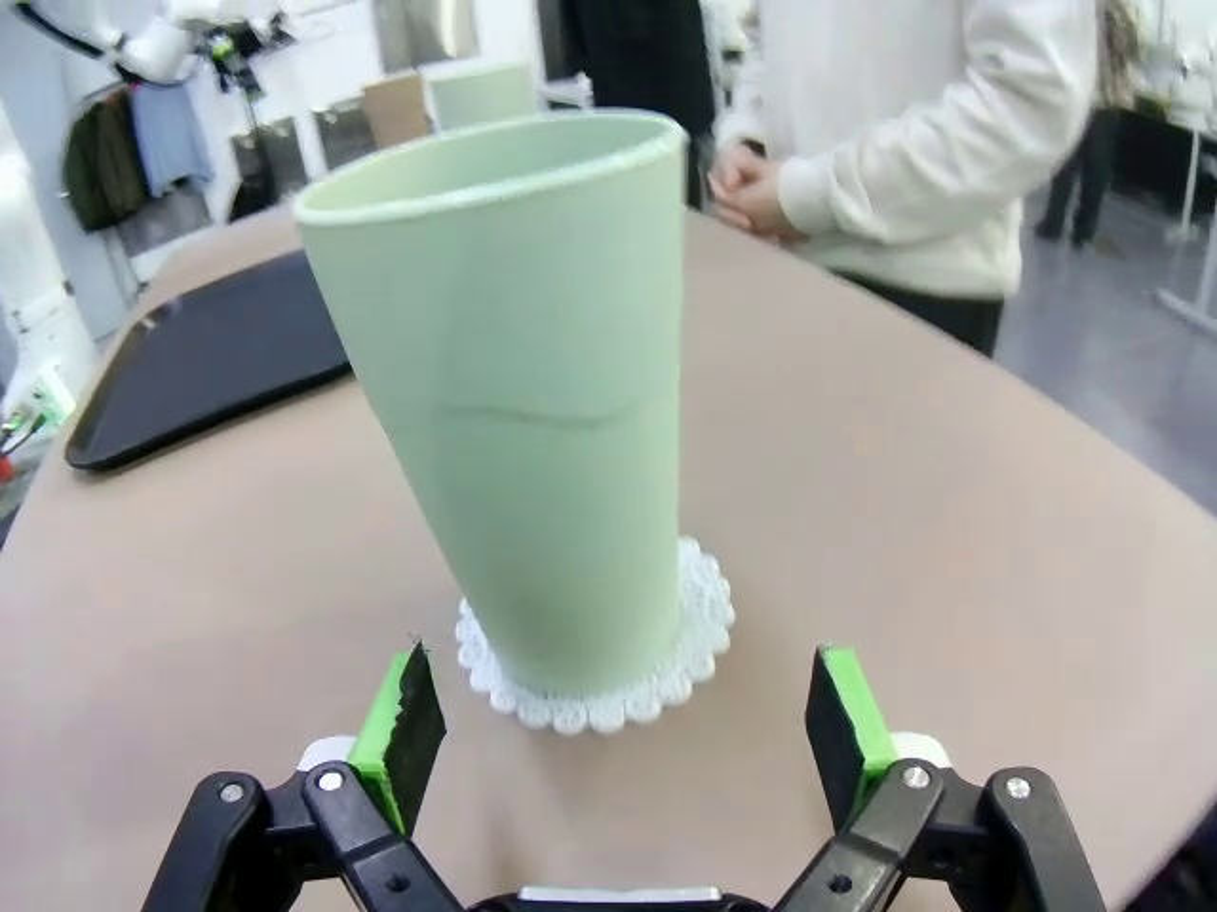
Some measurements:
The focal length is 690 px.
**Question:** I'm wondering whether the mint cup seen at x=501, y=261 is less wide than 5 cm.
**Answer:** Nope

